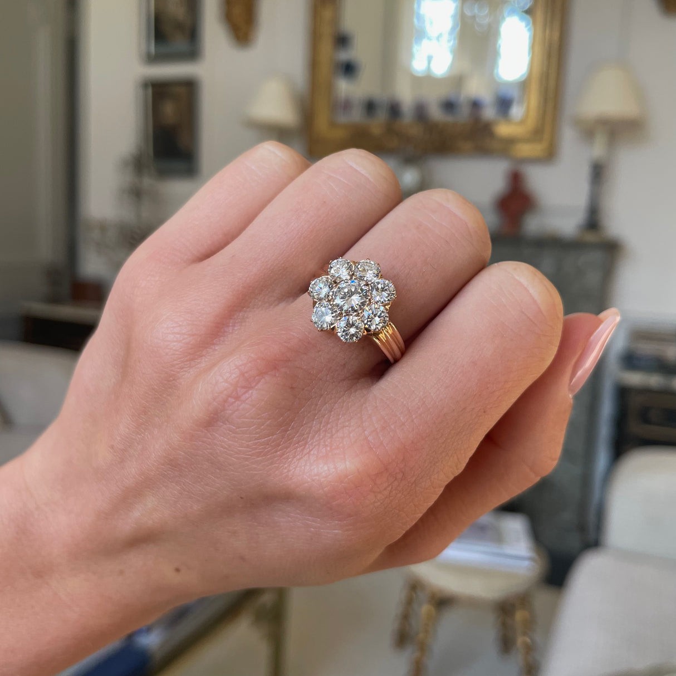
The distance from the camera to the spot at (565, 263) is 2.64 meters.
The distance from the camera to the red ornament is 2.76 meters.
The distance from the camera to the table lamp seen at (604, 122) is 2.58 meters.
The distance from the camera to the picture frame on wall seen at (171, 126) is 3.40 meters.
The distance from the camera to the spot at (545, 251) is 2.65 meters.
